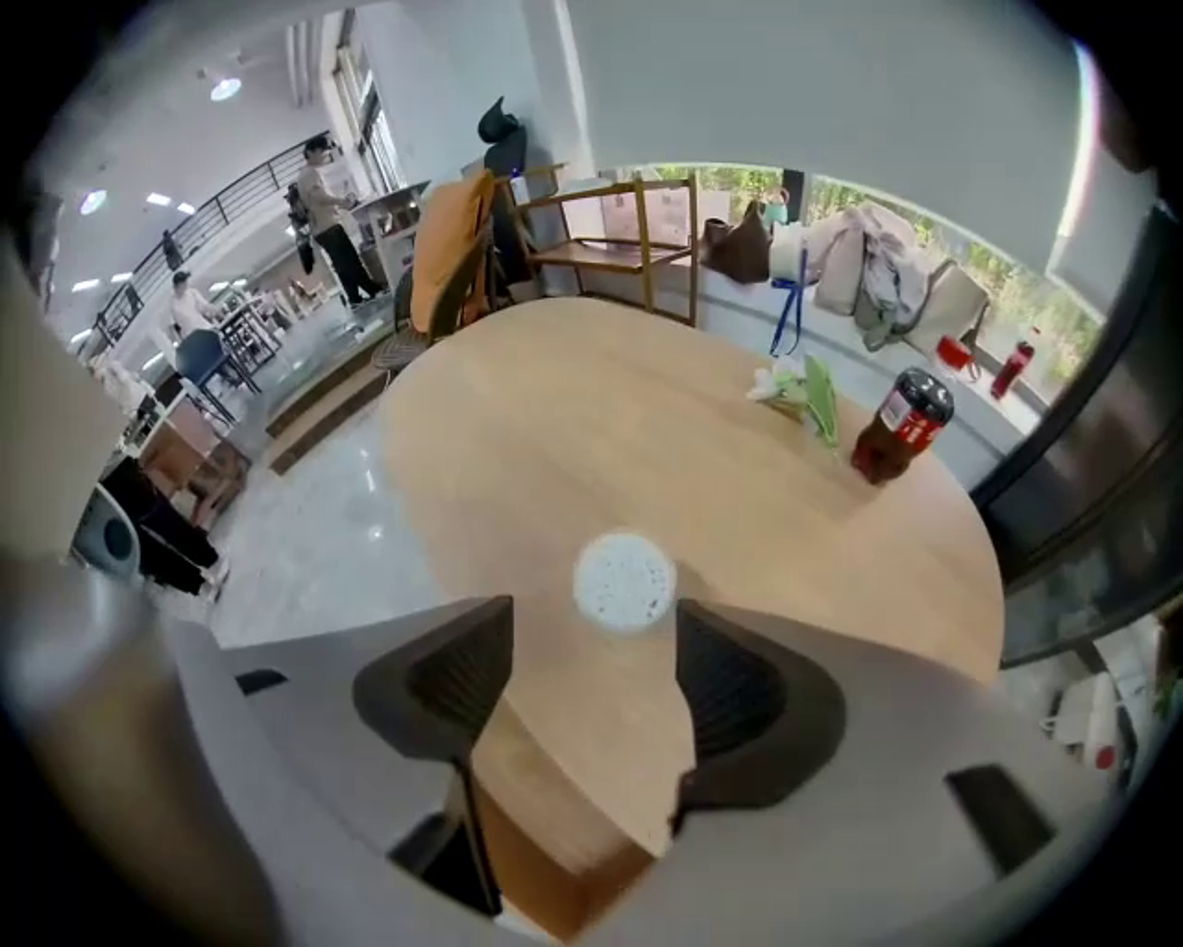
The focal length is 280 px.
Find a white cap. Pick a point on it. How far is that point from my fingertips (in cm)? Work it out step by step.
Where the fingertips would meet: at (574, 597), depth ~ 10.7 cm
White cap: at (625, 578), depth ~ 15.8 cm
Forward = object depth - fingertip depth = 15.8 - 10.7 = 5.1 cm
Right of the fingertips ~ 2.7 cm
Down from the fingertips ~ 1.3 cm
Straight-line distance = sqrt(forward**2 + right**2 + down**2) = sqrt(5.1**2 + 2.7**2 + 1.3**2) = 5.9 cm
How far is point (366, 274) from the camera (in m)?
1.86
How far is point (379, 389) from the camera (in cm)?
137.7
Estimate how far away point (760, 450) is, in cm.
27.7
